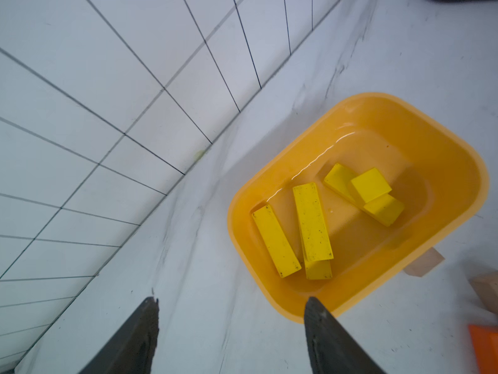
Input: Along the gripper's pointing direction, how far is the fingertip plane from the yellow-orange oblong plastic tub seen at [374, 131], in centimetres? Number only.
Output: 22.6
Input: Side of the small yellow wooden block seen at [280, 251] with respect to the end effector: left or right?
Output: right
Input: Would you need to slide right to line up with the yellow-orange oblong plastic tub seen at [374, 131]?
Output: yes
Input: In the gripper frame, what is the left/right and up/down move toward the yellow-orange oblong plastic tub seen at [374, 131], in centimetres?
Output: 20.4 to the right / 2.3 up
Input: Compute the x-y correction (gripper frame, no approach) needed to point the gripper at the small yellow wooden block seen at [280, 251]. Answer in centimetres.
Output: 7.3 to the right / 10.6 down
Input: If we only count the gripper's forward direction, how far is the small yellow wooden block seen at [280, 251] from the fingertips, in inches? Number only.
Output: 5.8
